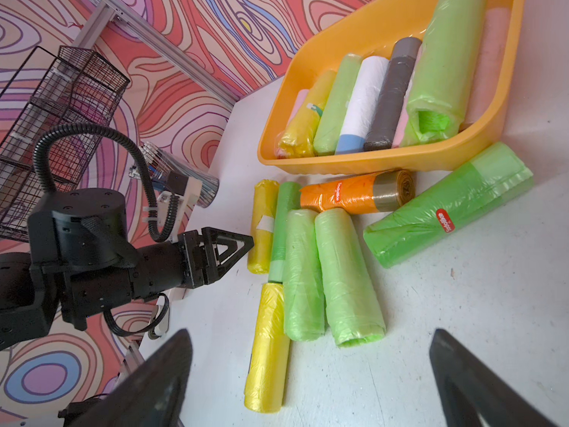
Prompt: As pictured, are the gripper fingers to the left or the right of the long yellow roll seen at <270, 351>?
Response: right

Prompt: Someone wants to drag the labelled green roll seen at <303, 275> to the bright green roll seen at <491, 179>. Do they drag it right or left in the picture?
Response: right

Prompt: Which way must the pale green roll seen at <334, 115> move to reach the bright green roll seen at <491, 179>, left or right?
Response: right

Prompt: Moving the labelled green roll seen at <303, 275> toward the long yellow roll seen at <270, 351>: up or down, as seen in the picture?
Response: down

